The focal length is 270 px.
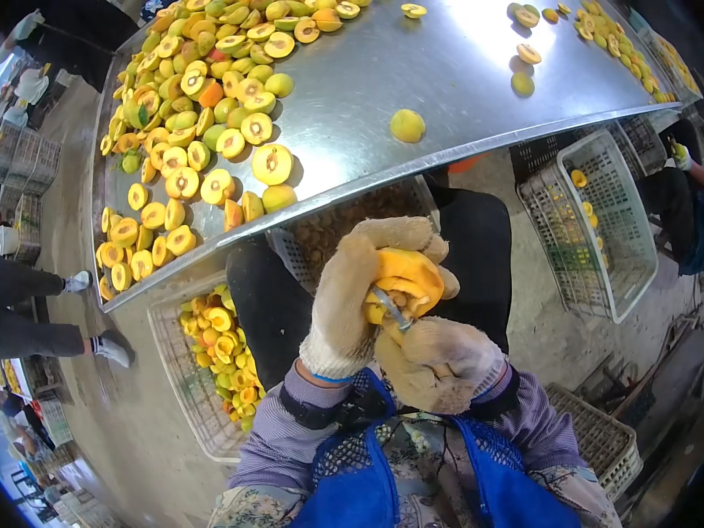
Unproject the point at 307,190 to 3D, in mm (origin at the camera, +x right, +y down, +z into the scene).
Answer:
(-78, -128, 457)

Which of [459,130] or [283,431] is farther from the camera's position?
[459,130]

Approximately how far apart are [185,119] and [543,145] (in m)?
1.091

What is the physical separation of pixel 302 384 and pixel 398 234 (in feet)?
0.522

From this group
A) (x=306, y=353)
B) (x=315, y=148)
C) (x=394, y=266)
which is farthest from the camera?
(x=315, y=148)

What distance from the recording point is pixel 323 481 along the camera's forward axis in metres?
0.174

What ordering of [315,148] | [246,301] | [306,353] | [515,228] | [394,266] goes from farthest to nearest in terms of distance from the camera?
1. [515,228]
2. [315,148]
3. [246,301]
4. [306,353]
5. [394,266]

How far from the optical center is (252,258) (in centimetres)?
41.0

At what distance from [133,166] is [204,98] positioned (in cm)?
27.3

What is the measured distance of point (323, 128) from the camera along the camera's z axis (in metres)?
0.442

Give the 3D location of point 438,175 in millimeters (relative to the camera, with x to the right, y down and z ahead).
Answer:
(262, -264, 754)

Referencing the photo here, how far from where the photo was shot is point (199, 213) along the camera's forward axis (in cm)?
47.0

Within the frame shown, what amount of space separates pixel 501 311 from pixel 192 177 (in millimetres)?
609

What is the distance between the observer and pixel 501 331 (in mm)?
390

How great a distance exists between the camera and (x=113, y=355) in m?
0.860

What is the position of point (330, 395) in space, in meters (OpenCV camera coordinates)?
(-0.019, 0.123, 0.232)

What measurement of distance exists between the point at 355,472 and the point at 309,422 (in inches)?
3.03

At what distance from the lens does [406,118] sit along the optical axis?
0.401m

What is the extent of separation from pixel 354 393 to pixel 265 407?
9.6 cm

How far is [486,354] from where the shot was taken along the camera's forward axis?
189mm

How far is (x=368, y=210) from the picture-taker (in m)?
0.726

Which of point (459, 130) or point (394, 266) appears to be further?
point (459, 130)
